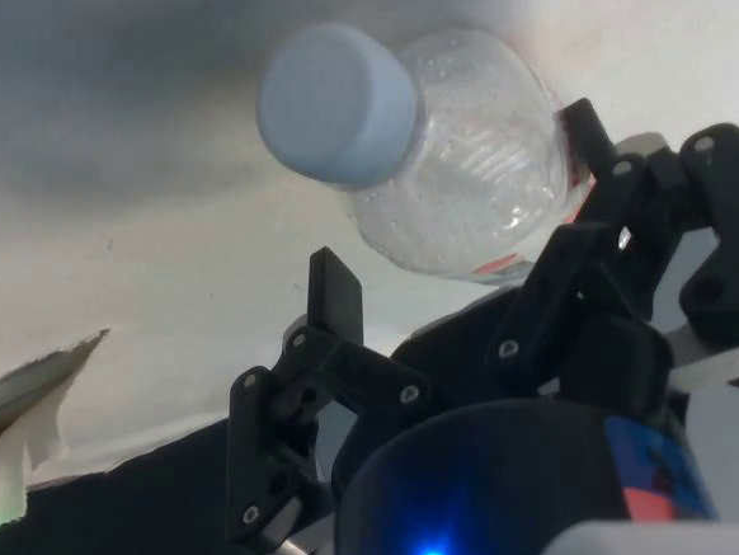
[request] What's the distance from my viewpoint to pixel <31, 428>?
[reply] The depth is 438 mm.
[request] Which has the lower depth value, pixel <333, 121> or pixel <578, 48>?
[reply] Pixel <333, 121> is closer to the camera.
[request] Find the depth of pixel <376, 6>.
[reply] Around 194 mm.
[request] What's the camera depth reading for pixel <186, 137>?
[reply] About 222 mm from the camera.
[request] What's the depth of pixel <235, 291> in this frame?
[reply] About 388 mm.
[request] What is the depth value of pixel <469, 227>?
[reply] It's 197 mm away.
